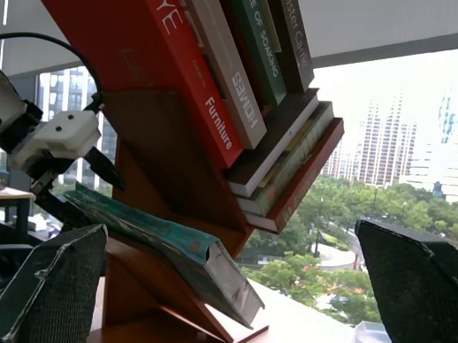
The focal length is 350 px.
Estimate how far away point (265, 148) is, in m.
0.421
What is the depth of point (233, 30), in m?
0.381
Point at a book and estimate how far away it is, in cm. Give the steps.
Pixel: (286, 119)
Edges: (232, 191), (306, 91)
Size in the image = √((306 − 232)² + (191 − 91)²) = 124 px
Actual size ≈ 16.3 cm
Depth = focal length × actual size / size in the image = 350 × 16.3 / 124 = 46.0 cm
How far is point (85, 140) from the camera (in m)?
0.342
